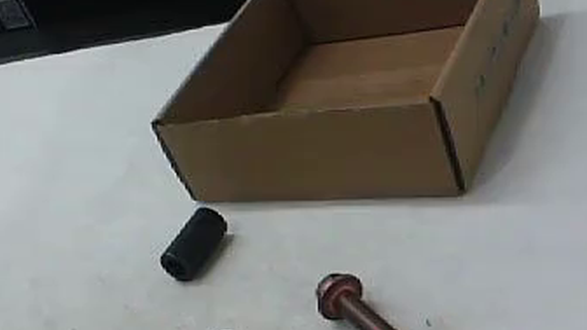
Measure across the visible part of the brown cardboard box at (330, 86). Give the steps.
Actual span ≈ 17.6 cm
Endpoints: (159, 115), (521, 55)
Span in the image = √((521 − 159)² + (115 − 55)²) = 367 px
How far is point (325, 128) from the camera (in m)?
0.365
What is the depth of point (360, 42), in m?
0.505
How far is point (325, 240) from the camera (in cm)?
37.0
